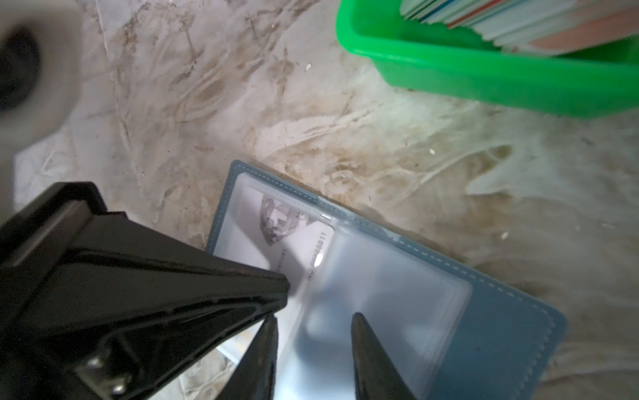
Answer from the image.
How far do the fingertips need to slide left or right to match up with the green tray seen at 433,59? In cm, please. Roughly is fine. Format: JSON Positive means right. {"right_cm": 3}
Along the gripper's axis, how far is the green tray seen at 433,59 ahead of the jaws? In cm, please. Roughly is fine. Format: JSON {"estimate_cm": 1}
From this vantage point, how far off is the blue cover seen at 511,329? In cm, please. Roughly is fine. Format: JSON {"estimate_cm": 8}
Left/right offset of the blue cover seen at 511,329 with respect to the end effector? In cm, please. Roughly is fine. Format: JSON Use signs: + is right. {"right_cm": 7}
Up or down in my own frame, to aim at the green tray seen at 433,59? Format: JSON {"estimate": "up"}
